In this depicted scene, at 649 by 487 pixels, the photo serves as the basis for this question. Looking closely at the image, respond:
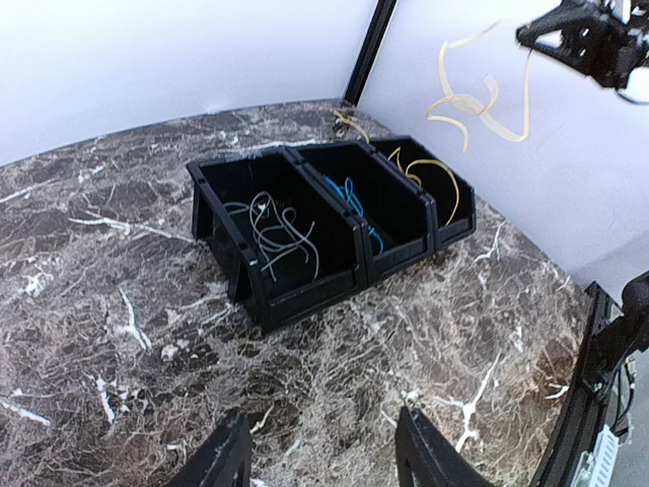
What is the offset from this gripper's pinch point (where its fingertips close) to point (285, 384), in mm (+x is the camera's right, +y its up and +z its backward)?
(-29, -64, -188)

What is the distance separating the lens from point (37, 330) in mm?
236

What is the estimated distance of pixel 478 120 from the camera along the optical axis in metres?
0.65

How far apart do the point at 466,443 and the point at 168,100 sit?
64.4cm

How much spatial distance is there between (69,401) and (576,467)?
518 millimetres

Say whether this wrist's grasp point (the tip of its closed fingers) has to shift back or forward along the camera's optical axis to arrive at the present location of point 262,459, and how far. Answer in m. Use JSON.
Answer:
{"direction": "forward", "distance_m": 0.137}

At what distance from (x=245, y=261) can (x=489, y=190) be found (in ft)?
2.03

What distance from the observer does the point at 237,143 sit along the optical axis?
52.1 centimetres

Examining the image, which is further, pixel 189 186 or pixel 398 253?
pixel 189 186

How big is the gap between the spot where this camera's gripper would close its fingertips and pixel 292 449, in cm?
18.4

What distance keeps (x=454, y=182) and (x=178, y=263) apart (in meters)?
0.39

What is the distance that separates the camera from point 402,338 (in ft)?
1.14

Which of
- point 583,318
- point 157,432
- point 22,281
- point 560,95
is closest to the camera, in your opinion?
point 157,432

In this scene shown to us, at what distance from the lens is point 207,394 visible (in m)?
0.26

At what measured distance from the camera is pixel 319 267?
0.38 m

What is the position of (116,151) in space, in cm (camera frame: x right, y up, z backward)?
(-28.6, 13.3, -43.0)

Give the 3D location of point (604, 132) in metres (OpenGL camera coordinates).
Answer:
(0.532, 0.207, -0.464)

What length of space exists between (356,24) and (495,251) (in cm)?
57.7

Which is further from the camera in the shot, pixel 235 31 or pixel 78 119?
pixel 235 31

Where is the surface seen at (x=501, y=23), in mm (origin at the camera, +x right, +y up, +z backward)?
(369, 440, -527)

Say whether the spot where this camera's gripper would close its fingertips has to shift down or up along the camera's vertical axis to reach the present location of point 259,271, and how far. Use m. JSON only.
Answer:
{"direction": "up", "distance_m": 0.034}

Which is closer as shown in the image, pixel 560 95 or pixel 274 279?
pixel 274 279

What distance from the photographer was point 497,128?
62.7 centimetres

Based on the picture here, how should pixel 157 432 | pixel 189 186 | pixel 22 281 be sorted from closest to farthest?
pixel 157 432 → pixel 22 281 → pixel 189 186

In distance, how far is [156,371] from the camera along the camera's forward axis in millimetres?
254

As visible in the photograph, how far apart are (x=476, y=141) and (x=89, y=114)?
73.5 cm

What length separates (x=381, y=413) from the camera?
28.2 centimetres
